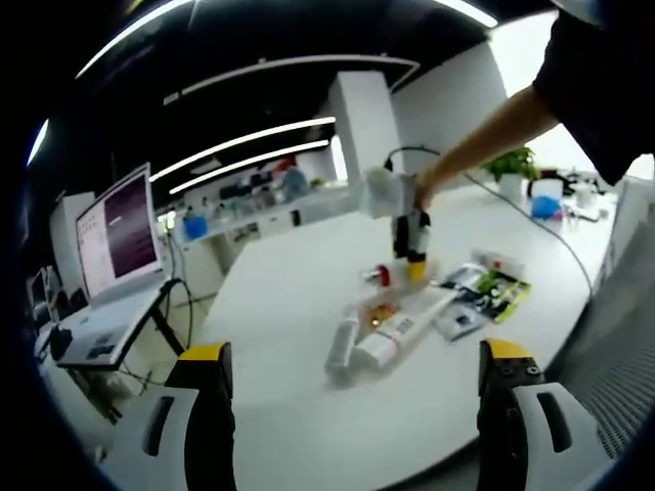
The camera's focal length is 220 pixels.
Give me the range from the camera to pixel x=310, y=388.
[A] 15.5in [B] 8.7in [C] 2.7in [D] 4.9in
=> [B]
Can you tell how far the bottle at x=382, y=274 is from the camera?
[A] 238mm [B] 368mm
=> [B]
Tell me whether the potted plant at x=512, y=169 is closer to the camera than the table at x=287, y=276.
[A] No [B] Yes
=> [A]
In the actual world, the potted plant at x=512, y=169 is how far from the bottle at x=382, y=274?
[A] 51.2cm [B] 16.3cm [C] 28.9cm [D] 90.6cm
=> [D]
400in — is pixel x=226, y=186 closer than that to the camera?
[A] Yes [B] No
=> [A]
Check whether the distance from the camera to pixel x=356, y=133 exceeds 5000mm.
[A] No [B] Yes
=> [A]
